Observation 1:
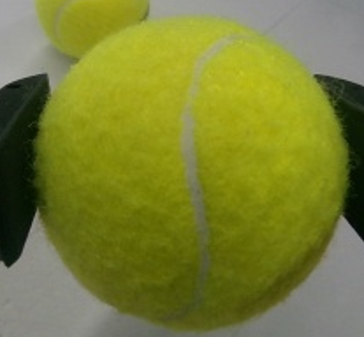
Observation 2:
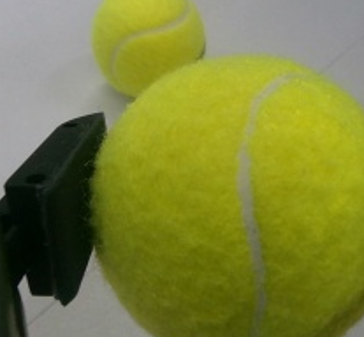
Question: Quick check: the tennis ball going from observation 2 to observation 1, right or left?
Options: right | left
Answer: left

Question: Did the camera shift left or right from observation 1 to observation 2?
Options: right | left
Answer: left

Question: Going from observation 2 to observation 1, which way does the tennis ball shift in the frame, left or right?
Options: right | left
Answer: left

